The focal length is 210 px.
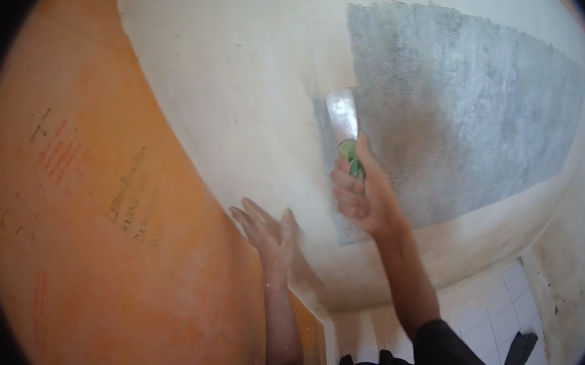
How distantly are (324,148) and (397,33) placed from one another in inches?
8.86

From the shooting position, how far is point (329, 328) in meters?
1.283

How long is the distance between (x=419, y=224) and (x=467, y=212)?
0.187 m

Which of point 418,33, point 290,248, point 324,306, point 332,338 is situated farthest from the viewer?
point 332,338

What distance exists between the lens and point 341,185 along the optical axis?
0.276 metres

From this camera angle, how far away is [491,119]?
11.00 inches

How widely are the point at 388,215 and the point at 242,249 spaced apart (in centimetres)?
35.2

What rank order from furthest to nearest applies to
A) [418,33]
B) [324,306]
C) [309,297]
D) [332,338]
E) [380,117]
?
[332,338] > [324,306] > [309,297] > [380,117] > [418,33]

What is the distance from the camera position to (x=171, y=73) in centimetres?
24.3

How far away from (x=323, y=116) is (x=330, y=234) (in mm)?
324

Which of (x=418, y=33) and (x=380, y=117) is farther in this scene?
(x=380, y=117)

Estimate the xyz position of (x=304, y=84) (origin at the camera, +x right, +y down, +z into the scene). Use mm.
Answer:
(16, -138, 276)

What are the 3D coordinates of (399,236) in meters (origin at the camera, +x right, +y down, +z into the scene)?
(0.144, 0.073, 0.255)

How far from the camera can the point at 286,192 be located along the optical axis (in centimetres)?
43.2

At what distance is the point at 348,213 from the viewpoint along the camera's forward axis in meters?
0.277

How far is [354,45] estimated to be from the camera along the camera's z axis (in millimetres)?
234

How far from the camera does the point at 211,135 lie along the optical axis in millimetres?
325

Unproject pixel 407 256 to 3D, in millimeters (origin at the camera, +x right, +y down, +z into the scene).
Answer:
(165, 106, 259)

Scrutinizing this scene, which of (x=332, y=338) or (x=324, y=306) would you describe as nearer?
(x=324, y=306)

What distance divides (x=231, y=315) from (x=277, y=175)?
297 millimetres

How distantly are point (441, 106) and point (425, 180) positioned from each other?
176mm

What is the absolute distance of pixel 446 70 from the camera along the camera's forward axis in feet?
0.777

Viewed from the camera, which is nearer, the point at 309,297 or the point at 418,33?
the point at 418,33
